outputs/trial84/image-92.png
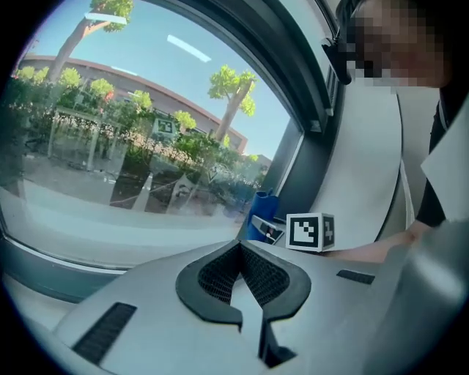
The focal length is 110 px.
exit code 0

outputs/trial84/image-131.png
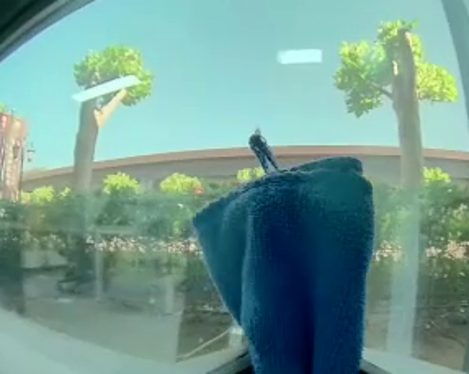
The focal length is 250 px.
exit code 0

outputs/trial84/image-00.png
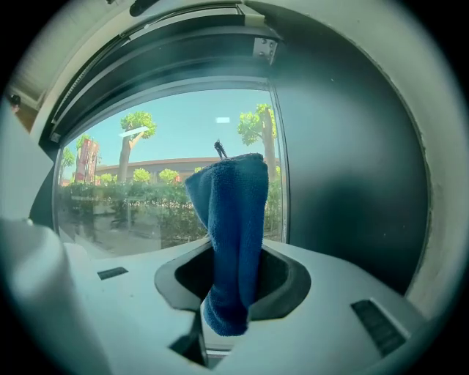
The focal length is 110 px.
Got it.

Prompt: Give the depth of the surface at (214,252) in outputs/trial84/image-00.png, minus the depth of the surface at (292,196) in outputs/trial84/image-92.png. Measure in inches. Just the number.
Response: -12.4

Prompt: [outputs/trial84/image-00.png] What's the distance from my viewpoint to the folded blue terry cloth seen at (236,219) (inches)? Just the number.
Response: 2.9

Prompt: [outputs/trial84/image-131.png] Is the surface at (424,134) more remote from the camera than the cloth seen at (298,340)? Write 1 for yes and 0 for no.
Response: 1

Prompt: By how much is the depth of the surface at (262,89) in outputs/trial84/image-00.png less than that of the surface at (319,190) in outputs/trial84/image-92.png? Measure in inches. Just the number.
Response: 6.5

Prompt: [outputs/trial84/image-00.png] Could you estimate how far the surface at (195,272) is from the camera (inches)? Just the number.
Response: 2.4

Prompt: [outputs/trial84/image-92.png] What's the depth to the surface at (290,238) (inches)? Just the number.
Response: 7.0

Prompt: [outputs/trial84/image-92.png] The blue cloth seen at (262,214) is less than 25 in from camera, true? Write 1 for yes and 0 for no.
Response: 1

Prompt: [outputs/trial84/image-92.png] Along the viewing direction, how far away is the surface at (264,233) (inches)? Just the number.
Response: 9.7

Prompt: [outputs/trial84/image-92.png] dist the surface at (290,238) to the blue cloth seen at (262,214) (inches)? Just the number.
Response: 4.6

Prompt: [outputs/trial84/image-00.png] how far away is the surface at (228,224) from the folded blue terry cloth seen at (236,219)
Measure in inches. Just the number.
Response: 0.3

